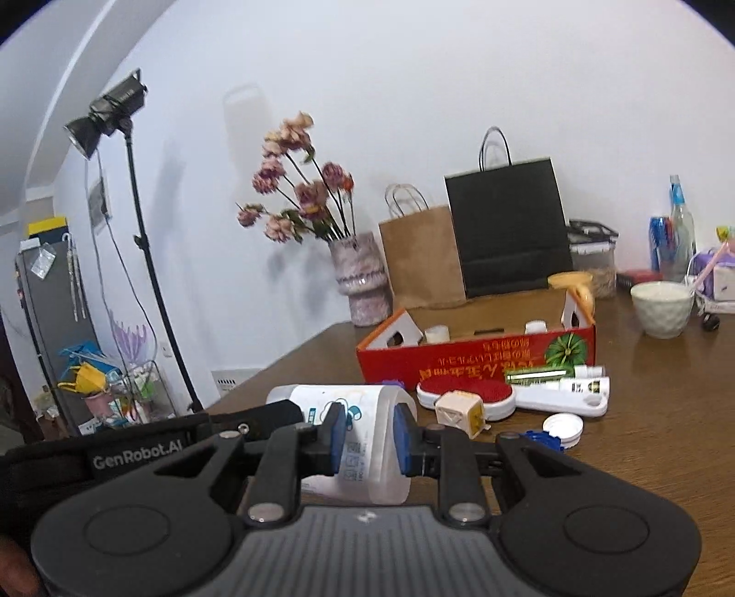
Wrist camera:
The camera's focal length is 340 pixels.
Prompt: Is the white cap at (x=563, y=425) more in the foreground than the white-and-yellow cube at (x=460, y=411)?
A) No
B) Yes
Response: B

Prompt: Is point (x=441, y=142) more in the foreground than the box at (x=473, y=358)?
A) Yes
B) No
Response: B

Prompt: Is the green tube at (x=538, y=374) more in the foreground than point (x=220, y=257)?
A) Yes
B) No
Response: A

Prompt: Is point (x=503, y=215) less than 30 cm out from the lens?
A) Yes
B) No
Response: B

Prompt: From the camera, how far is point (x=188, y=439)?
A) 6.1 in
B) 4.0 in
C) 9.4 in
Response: B

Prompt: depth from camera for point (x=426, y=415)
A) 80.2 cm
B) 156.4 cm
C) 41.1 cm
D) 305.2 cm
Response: C

